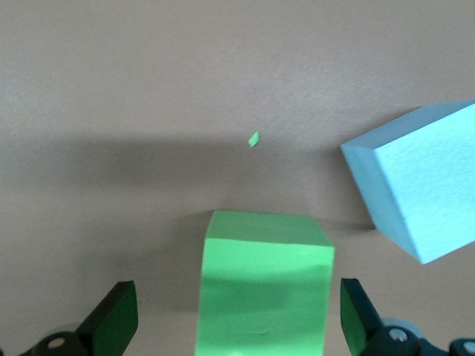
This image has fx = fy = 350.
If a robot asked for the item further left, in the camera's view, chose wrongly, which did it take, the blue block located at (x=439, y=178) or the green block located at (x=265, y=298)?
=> the blue block
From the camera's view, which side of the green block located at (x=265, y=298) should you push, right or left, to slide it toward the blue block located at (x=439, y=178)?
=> left
